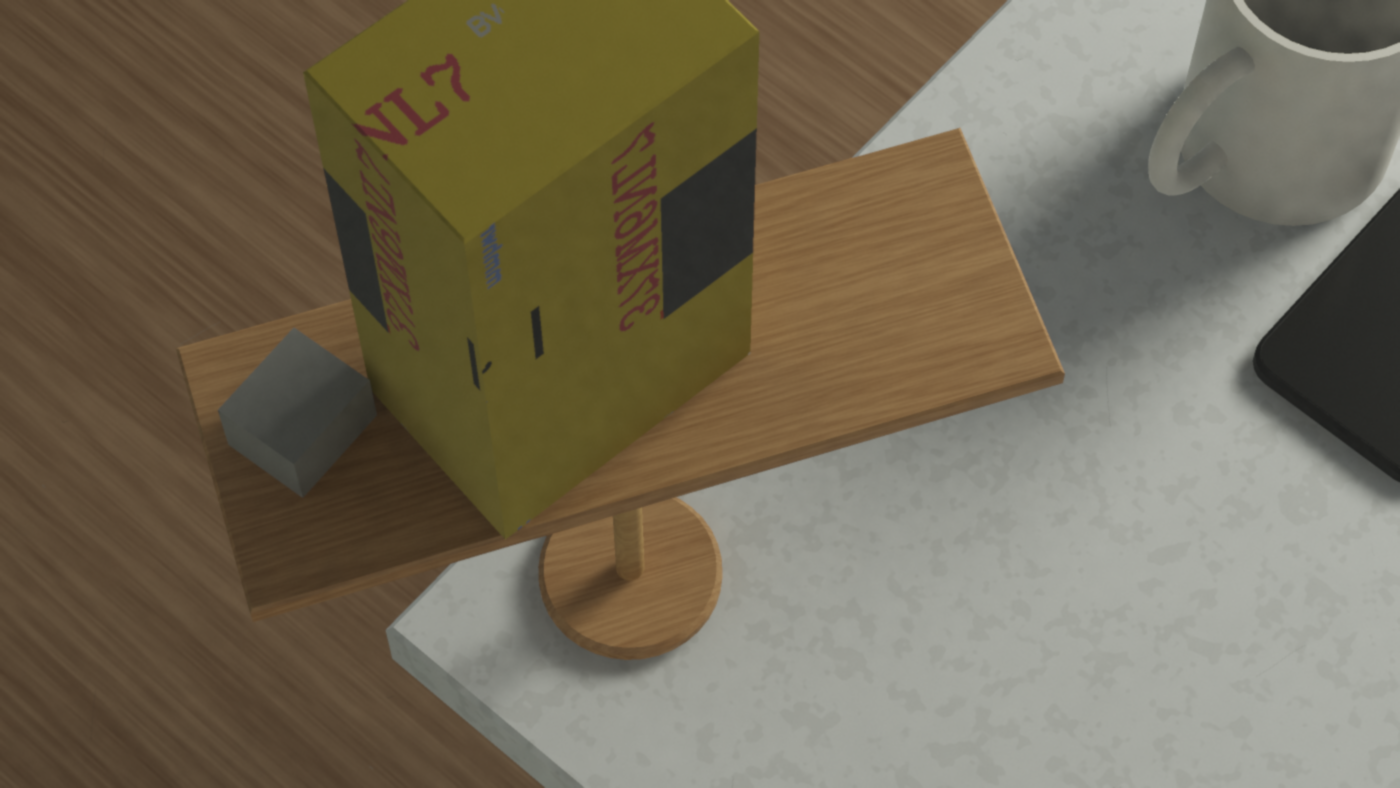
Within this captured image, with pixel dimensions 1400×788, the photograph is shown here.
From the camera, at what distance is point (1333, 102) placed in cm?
105.4

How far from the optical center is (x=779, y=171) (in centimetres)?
212.1

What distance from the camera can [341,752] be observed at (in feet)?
6.344

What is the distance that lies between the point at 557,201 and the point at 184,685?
4.096ft

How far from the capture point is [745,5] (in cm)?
218.2

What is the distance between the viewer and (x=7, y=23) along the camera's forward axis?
217.6 centimetres

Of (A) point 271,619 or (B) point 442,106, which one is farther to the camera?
(A) point 271,619

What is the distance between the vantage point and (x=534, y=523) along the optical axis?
0.899 m

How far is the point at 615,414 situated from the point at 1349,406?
0.321m

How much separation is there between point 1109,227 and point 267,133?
43.56 inches

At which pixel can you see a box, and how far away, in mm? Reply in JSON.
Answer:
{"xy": [542, 225], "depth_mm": 765}

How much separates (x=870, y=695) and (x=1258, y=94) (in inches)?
9.58

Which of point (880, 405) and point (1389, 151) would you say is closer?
point (880, 405)

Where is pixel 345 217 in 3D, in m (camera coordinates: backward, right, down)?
(-0.818, -0.093, -0.046)

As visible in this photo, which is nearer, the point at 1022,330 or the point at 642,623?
the point at 1022,330

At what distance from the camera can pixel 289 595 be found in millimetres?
889

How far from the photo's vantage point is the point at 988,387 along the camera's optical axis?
0.919m

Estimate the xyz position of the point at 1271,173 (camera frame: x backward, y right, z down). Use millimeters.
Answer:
(-1100, 201, -78)
